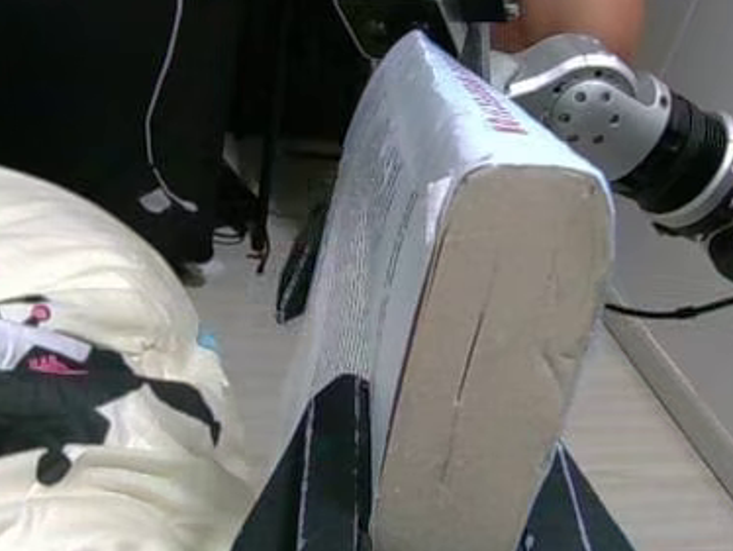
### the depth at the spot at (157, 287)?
25.8 inches

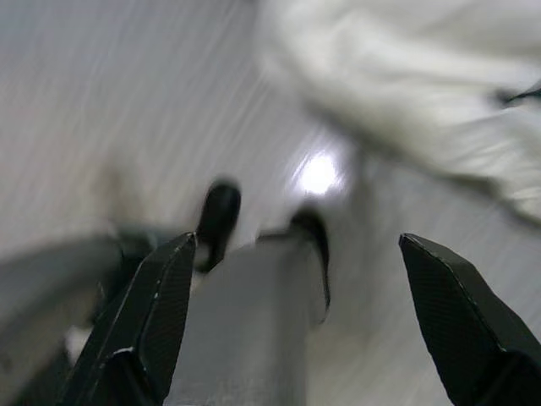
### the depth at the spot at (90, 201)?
26.2 inches

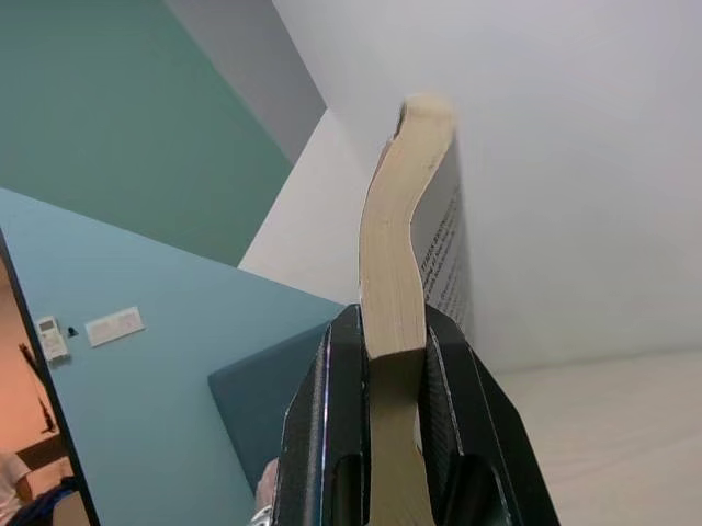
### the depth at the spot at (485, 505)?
2.6 inches

